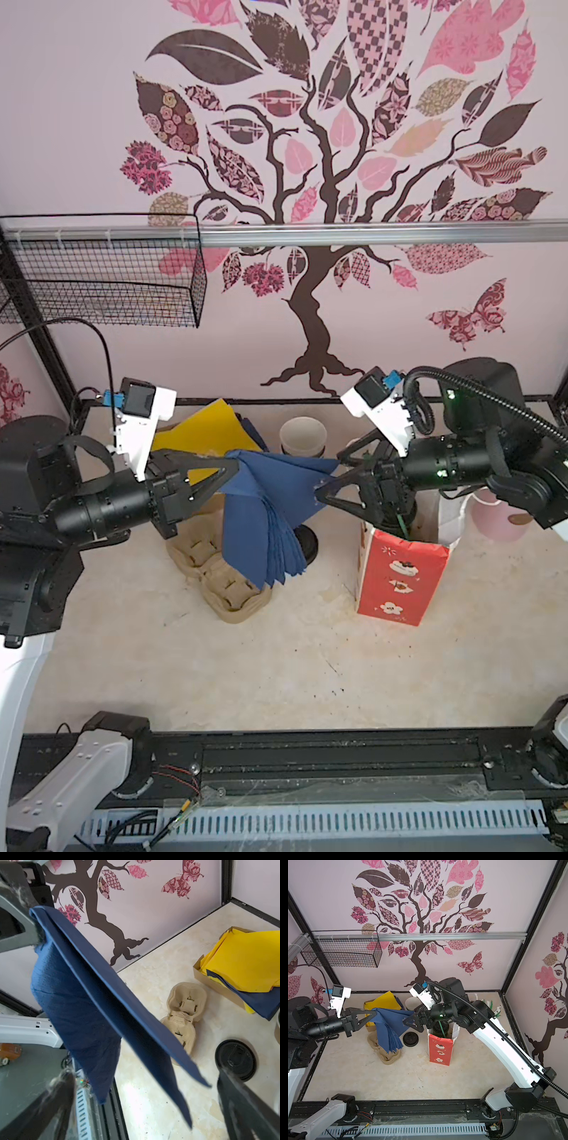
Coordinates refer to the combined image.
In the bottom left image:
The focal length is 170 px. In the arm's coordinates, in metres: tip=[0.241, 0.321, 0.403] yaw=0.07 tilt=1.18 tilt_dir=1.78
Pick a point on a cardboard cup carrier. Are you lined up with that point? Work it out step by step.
Cardboard cup carrier: at (184, 1010)
Spot straight below the gripper: (198, 1116)
Offset right in the picture: about 0.011 m (measured in the arm's xy plane; from this camera angle, the point appears left of the landing spot)
Offset up in the picture: about 0.239 m
Picture right, in the arm's axes = (cos(yaw), sin(yaw)) = (cos(0.07), sin(0.07)) = (0.998, 0.070)
Picture up, in the arm's axes = (-sin(yaw), cos(yaw)) = (-0.070, 0.998)
Move = offset right * picture right + offset up * picture up = 0.011 * (0.998, 0.070) + 0.239 * (-0.070, 0.998) = (-0.006, 0.239) m
Target = tip + move = (0.241, 0.321) + (-0.006, 0.239) = (0.235, 0.560) m
Length of the move = sqrt((-0.006)^2 + 0.239^2) = 0.239 m
Lined up (within 0.02 m)? 0.239 >= 0.02, so no
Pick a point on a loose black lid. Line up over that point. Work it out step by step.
Loose black lid: at (236, 1059)
Spot straight below the gripper: (198, 1116)
Offset right in the picture: about 0.108 m
Offset up in the picture: about 0.097 m
Picture right, in the arm's axes = (cos(yaw), sin(yaw)) = (cos(0.07), sin(0.07)) = (0.998, 0.070)
Picture up, in the arm's axes = (-sin(yaw), cos(yaw)) = (-0.070, 0.998)
Move = offset right * picture right + offset up * picture up = 0.108 * (0.998, 0.070) + 0.097 * (-0.070, 0.998) = (0.101, 0.104) m
Target = tip + move = (0.241, 0.321) + (0.101, 0.104) = (0.342, 0.425) m
Length of the move = sqrt(0.101^2 + 0.104^2) = 0.145 m
Lined up already (within 0.02 m)? 0.145 >= 0.02, so no
